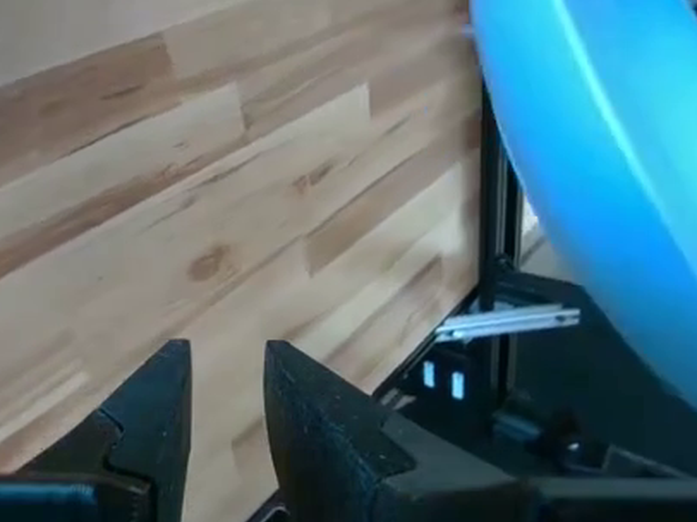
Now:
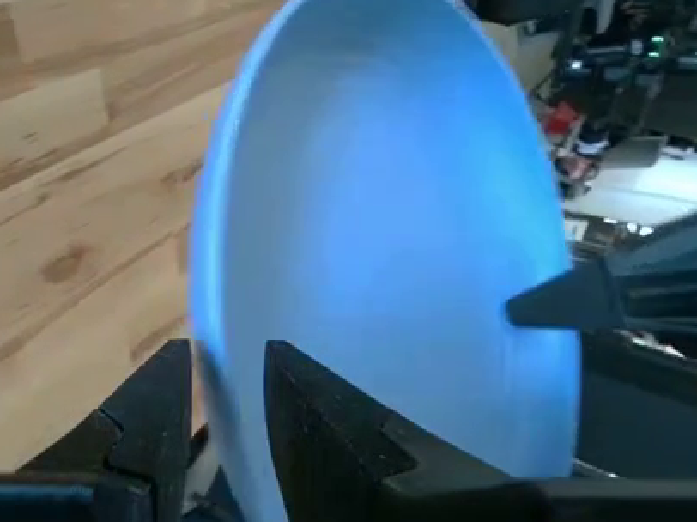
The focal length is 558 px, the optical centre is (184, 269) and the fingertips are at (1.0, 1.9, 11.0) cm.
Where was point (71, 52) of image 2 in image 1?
[213, 69]
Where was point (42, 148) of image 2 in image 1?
[190, 155]
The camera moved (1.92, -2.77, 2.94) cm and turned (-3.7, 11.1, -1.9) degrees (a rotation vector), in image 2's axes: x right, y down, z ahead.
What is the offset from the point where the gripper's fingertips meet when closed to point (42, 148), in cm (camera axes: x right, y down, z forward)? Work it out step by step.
Match in image 1: (190, 155)
Lens distortion: small
With the camera's turn undone = (190, 155) rotated by (3.7, -11.1, 1.9) degrees = (85, 113)
Shift in x = 85 − 42 = 43 px
Pixels from centre = 85 − 184 = -99 px
Depth = (focal length × move right − pixels from centre × move ahead) / shift = (558 × 1.92 − (-99) × 2.94) / 43 = (1071.36 − (-291.06)) / 43 = 1362.42 / 43 = 31.7 cm
Right of the camera = (x − centre x) × depth / focal length = (42 − 184) × 31.7 / 558 = -8.1 cm
Down from the camera = (y − centre y) × depth / focal length = (148 − 269) × 31.7 / 558 = -6.9 cm
From the fingertips = (right, down, depth) − fingertips = (-8.1, -6.9, 31.7) − (1.0, 1.9, 11.0) = (-9.1, -8.8, 20.7) cm
Between the fingers? no
